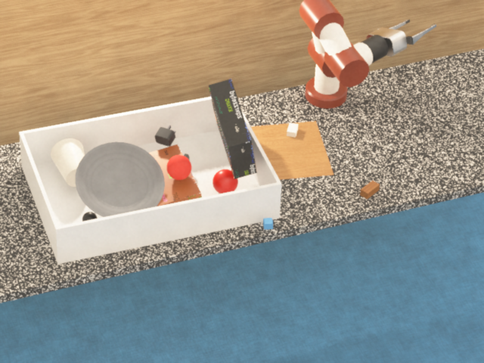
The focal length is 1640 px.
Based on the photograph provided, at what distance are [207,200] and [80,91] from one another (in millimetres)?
791

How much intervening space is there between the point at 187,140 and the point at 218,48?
17.80 inches

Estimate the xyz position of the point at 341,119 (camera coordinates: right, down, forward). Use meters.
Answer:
(0.282, -0.177, 4.662)

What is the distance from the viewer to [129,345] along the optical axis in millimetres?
4919

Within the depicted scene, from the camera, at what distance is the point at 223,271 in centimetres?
517.3

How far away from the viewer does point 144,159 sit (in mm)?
4319

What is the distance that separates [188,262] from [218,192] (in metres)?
0.862

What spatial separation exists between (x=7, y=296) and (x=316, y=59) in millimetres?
1140

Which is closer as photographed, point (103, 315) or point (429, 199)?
point (429, 199)

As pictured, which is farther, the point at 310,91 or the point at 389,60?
the point at 389,60

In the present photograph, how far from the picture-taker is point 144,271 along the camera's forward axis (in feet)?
16.923

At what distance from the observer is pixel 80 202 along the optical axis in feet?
14.279

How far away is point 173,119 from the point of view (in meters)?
4.519

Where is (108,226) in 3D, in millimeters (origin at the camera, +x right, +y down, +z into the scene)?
(-337, 114, 4151)

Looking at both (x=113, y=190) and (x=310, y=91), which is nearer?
(x=113, y=190)

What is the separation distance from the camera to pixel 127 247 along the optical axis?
4220 mm

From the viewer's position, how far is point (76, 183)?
4.241 meters

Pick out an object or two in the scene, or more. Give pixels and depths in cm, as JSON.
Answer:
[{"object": "plate", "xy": [119, 179], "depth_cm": 428.9}, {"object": "plug", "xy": [165, 136], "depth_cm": 439.5}]
